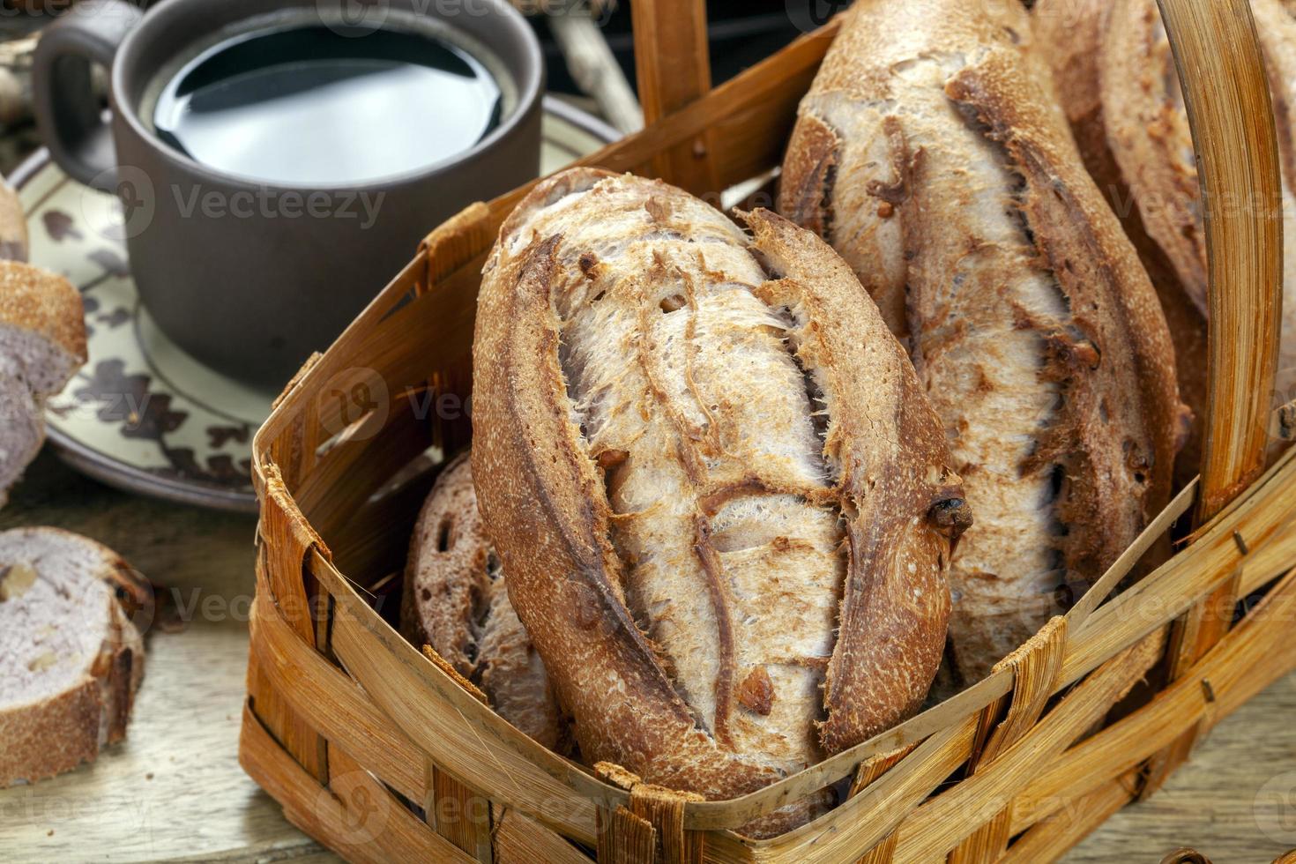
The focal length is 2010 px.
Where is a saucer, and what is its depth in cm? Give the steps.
Position in the image: (144, 367)
Opposite edges: (46, 413), (595, 118)
Span in pixels = sqrt((595 - 46)**2 + (413 - 118)**2) = 623 px
True span ~ 14.9 cm
Depth = focal length * true span / span in pixels = 2010 * 14.9 / 623 = 48.1 cm
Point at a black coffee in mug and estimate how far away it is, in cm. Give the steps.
Position in the image: (327, 102)
Opposite edges: (153, 110), (503, 97)
Span in pixels = sqrt((503 - 153)**2 + (110 - 97)**2) = 350 px
True span ~ 8.5 cm
Depth = focal length * true span / span in pixels = 2010 * 8.5 / 350 = 48.8 cm
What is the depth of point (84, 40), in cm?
47.3
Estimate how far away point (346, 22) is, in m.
0.497
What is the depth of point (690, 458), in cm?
36.3
